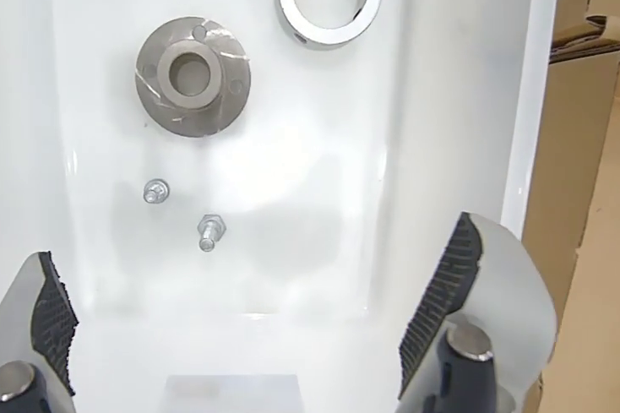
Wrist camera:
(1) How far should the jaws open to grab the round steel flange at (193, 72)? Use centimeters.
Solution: Somewhere near 5.5 centimeters.
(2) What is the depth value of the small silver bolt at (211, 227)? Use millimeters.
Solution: Looks like 219 millimeters.
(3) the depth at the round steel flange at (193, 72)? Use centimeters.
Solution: It's roughly 18.6 centimeters from the lens.
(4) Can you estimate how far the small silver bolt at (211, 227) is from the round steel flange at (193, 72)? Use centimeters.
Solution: roughly 7.9 centimeters
